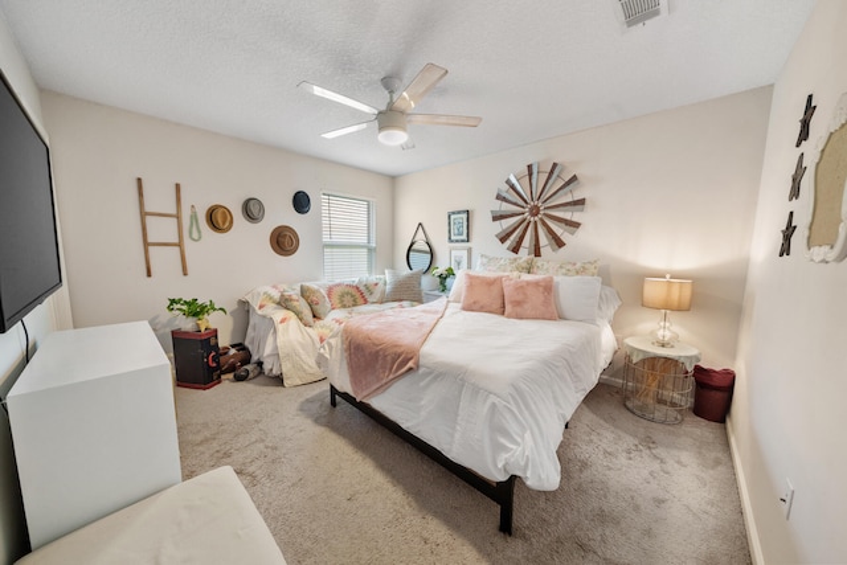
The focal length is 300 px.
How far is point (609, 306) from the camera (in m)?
2.65
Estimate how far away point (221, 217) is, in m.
3.15
